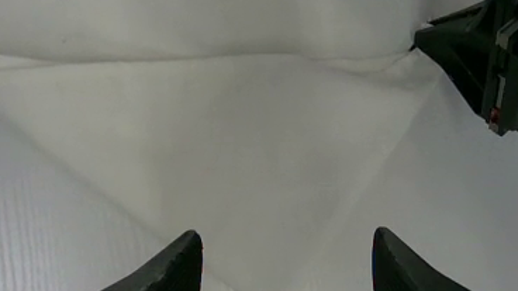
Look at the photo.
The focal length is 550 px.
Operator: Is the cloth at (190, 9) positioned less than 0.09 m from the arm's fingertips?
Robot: no
